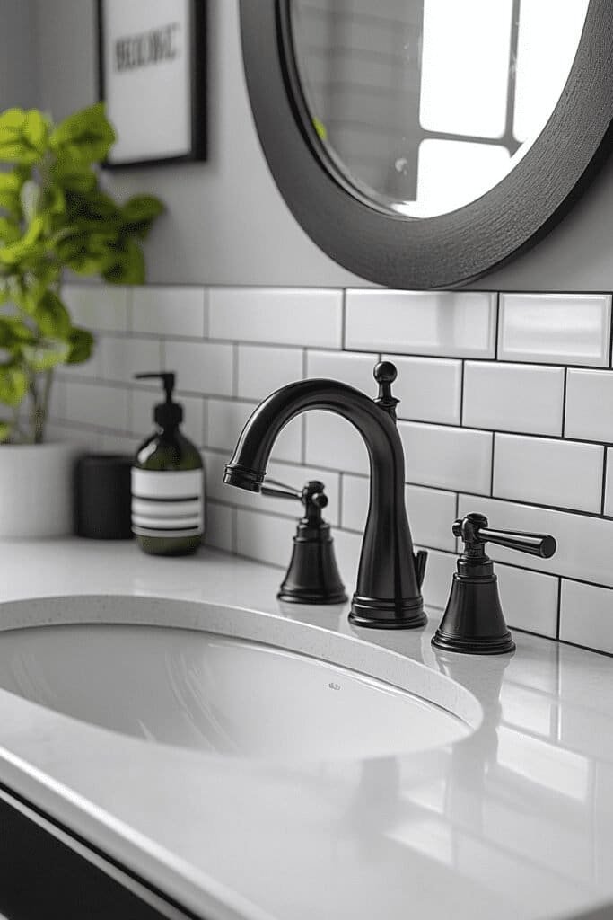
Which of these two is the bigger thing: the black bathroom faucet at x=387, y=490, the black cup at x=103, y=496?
It's the black bathroom faucet.

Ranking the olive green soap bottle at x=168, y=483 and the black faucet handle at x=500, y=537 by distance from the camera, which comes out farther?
The olive green soap bottle is deeper.

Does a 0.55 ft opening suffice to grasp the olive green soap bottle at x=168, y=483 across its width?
yes

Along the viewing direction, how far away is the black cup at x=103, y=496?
The black cup at x=103, y=496 sits about 6 ft away.

